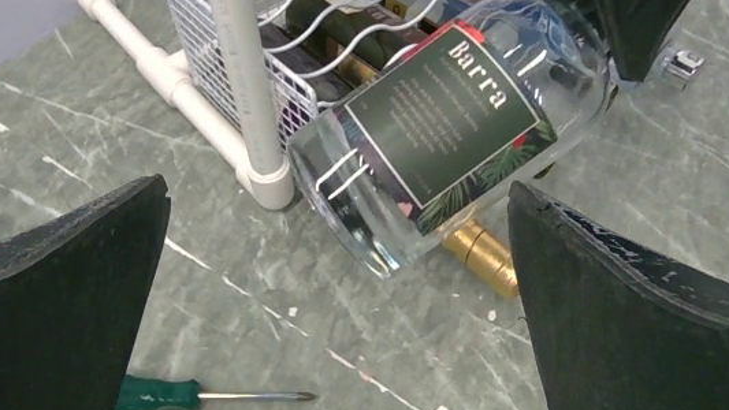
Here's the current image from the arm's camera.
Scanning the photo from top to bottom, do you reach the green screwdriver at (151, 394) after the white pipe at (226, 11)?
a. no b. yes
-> b.
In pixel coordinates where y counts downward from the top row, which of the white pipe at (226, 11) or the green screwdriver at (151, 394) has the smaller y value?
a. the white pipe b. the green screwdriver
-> a.
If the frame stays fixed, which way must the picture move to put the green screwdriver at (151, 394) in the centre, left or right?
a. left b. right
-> b.
